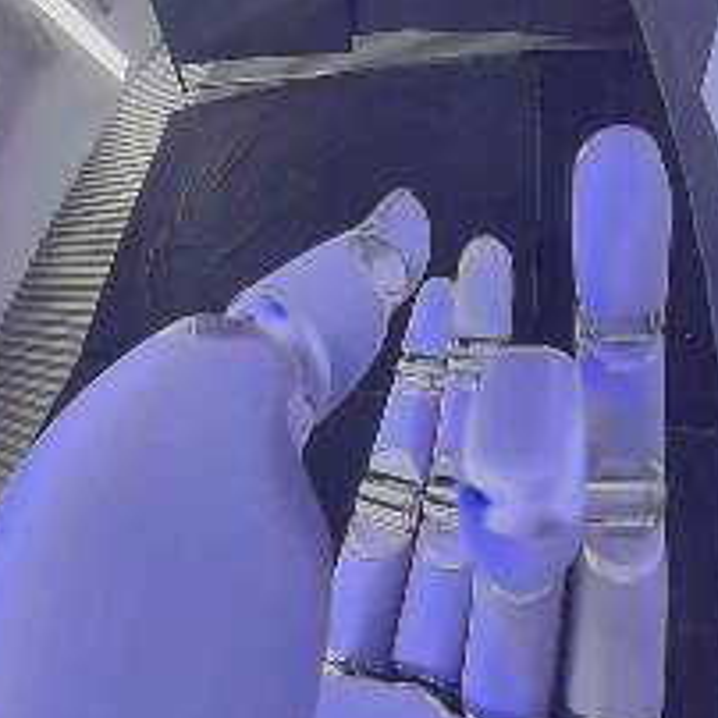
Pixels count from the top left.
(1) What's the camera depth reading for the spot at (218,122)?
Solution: about 1271 mm
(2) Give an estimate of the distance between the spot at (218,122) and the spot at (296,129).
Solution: about 268 mm
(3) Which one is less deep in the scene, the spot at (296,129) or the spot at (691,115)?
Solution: the spot at (691,115)
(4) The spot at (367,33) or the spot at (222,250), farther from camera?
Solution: the spot at (367,33)
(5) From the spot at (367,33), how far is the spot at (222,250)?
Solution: about 632 mm
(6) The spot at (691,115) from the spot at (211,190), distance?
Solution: about 1054 mm
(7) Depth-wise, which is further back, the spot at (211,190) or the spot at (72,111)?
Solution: the spot at (72,111)
